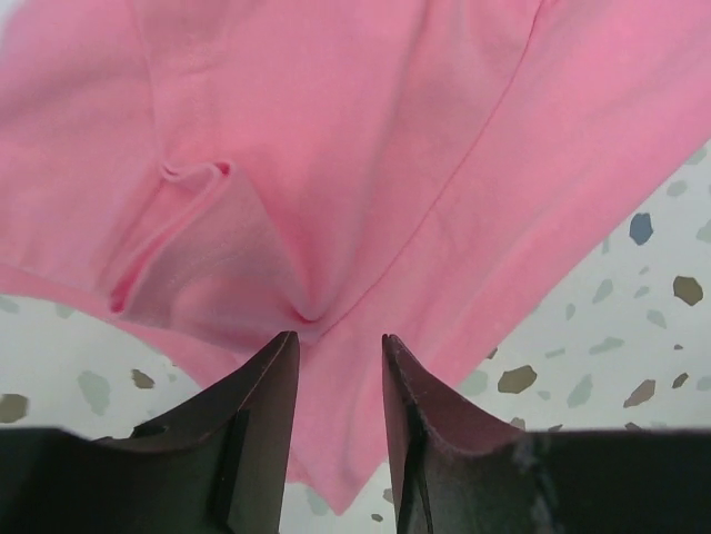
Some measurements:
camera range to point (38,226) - 17 cm
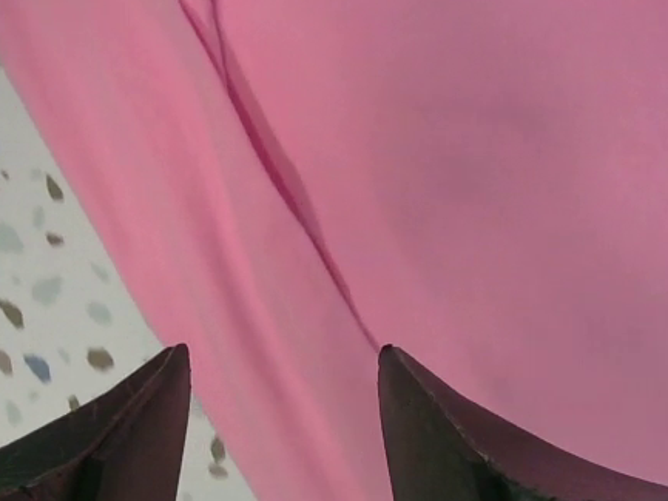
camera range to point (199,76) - 25 cm
